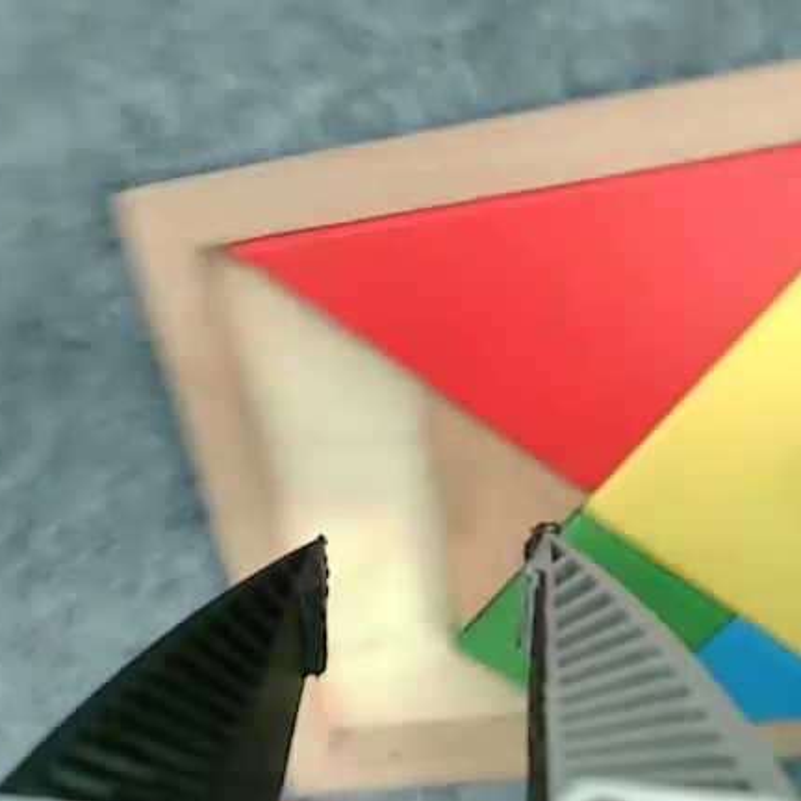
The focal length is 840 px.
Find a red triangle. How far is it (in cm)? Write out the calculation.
Position in the image: (562, 310)
Edge pixels: (577, 184), (624, 454)
Size in pixels = √((624 - 577)² + (454 - 184)²) = 274 px
Physical size ≈ 4.3 cm
Distance from the camera = focal length × physical size / size in pixels = 840 × 4.3 / 274 = 13.2 cm
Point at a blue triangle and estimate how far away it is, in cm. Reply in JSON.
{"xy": [768, 681], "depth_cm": 15.2}
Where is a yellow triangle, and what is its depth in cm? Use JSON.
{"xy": [759, 492], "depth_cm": 13.6}
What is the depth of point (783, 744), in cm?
15.9
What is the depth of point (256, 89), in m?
0.122
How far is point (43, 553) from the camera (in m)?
0.159
